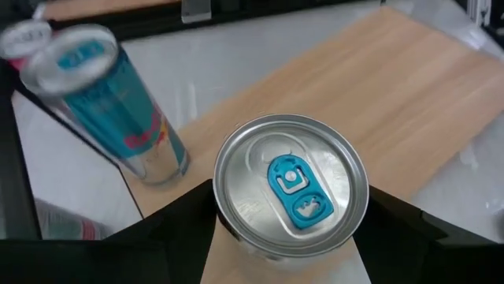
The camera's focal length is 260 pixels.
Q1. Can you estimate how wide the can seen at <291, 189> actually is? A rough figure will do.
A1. Roughly 2 inches.

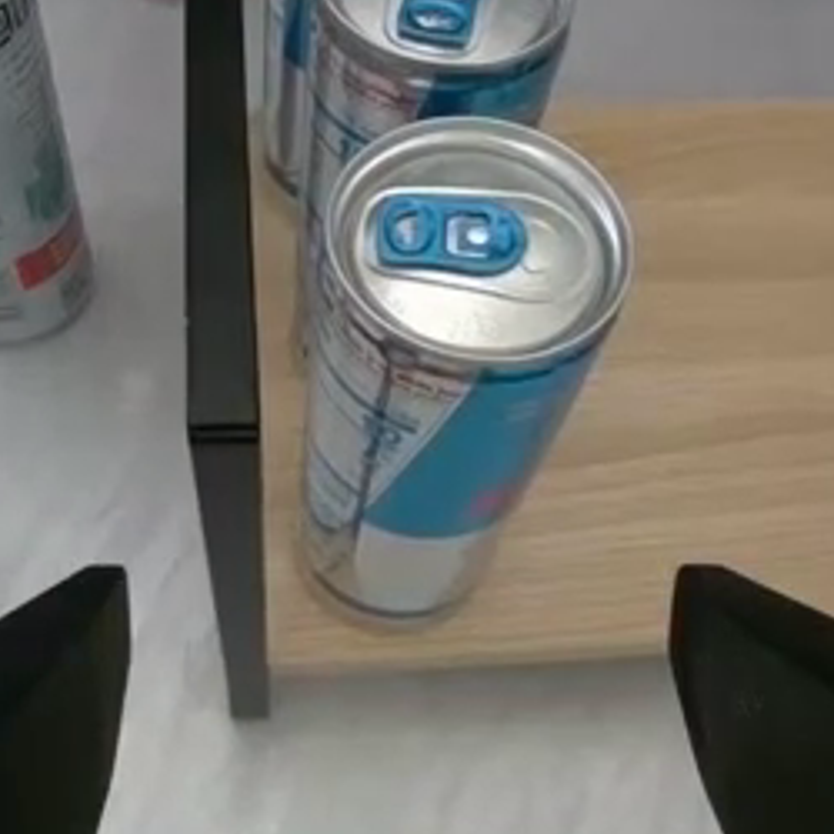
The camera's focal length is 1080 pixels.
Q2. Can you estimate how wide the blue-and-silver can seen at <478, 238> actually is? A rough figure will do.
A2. Roughly 2 inches.

